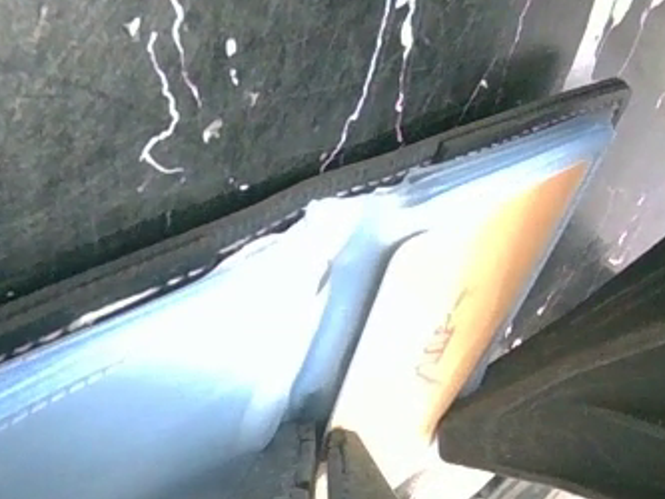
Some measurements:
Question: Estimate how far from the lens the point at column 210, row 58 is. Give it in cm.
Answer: 8.9 cm

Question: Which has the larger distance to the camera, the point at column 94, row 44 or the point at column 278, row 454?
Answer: the point at column 278, row 454

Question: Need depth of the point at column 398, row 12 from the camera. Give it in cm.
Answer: 11.0 cm

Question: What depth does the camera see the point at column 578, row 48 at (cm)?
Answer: 15.8 cm

